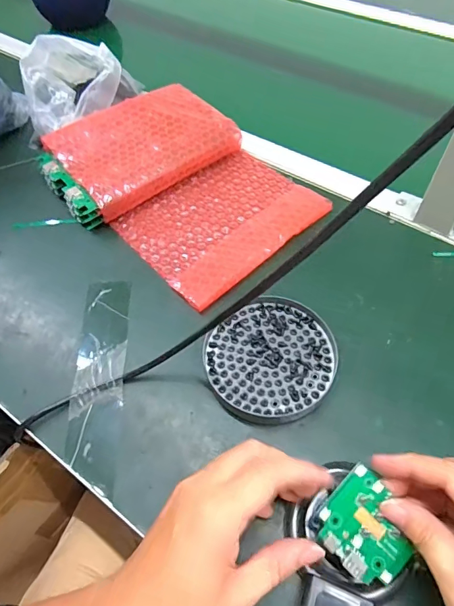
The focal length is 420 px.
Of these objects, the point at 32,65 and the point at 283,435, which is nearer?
the point at 283,435

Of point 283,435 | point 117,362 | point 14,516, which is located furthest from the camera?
point 14,516

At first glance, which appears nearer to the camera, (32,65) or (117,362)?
(117,362)

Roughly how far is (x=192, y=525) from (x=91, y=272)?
287mm

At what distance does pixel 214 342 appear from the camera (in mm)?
376

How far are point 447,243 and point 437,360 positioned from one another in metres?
0.146

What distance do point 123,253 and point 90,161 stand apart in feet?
0.404

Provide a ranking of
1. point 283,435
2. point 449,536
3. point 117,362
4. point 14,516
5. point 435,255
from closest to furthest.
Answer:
1. point 449,536
2. point 283,435
3. point 117,362
4. point 435,255
5. point 14,516

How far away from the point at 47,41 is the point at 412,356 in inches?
22.32

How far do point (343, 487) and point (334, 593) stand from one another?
63 millimetres

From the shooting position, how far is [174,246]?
1.487 feet

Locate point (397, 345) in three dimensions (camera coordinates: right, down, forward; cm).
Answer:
(15.4, 3.8, 37.7)

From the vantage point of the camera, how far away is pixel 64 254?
452mm

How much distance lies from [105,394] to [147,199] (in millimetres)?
234

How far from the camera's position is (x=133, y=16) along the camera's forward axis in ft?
2.647

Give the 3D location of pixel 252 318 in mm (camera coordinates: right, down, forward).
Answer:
(24, 14, 388)

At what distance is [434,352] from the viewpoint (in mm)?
369

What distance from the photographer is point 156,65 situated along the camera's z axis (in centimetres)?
88.5

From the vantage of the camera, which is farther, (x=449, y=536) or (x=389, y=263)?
(x=389, y=263)

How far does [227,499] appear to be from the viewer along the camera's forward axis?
23.7 centimetres

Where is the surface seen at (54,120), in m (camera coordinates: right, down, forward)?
(-0.220, -0.233, 0.530)

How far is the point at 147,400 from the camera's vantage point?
35.9 cm

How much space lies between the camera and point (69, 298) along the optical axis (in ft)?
1.390
